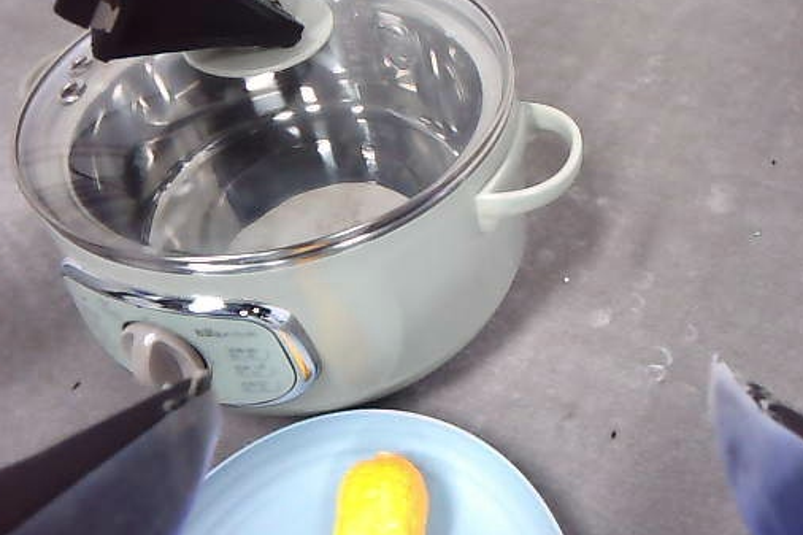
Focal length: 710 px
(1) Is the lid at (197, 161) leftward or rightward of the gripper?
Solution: left
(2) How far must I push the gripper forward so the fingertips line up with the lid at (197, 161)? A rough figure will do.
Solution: 31 centimetres
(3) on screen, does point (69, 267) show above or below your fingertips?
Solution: above
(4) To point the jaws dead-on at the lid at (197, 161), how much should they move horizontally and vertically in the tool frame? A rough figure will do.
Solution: left 16 centimetres, down 3 centimetres
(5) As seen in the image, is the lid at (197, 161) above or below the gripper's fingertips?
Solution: above
